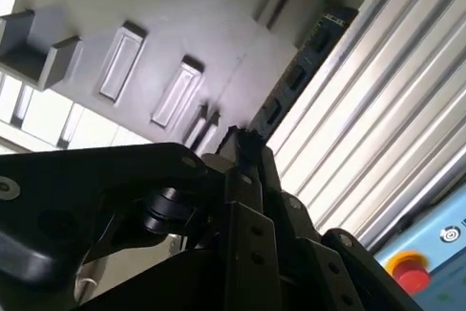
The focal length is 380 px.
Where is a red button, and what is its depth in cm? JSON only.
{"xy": [411, 274], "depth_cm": 32.3}
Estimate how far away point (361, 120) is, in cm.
31.0
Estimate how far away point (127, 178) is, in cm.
9.2
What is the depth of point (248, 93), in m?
0.290
